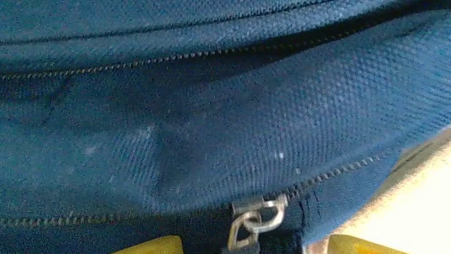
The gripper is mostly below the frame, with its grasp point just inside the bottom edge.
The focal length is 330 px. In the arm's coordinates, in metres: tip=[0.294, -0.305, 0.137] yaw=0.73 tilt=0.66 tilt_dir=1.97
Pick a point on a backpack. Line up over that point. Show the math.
Backpack: at (244, 137)
Spot straight below the gripper: (256, 250)
Error right in the picture ~ -0.009 m
Error up in the picture ~ 0.029 m
Picture right, in the arm's axes = (cos(yaw), sin(yaw)) = (cos(0.73), sin(0.73)) = (0.745, 0.667)
Picture up, in the arm's axes = (-sin(yaw), cos(yaw)) = (-0.667, 0.745)
Move = error right * picture right + error up * picture up = -0.009 * (0.745, 0.667) + 0.029 * (-0.667, 0.745) = (-0.026, 0.016) m
Goal = tip + move = (0.294, -0.305) + (-0.026, 0.016) = (0.268, -0.289) m
Distance to move = sqrt((-0.026)**2 + 0.016**2) = 0.031 m
Lined up already (within 0.02 m)? 0.031 >= 0.02, so no
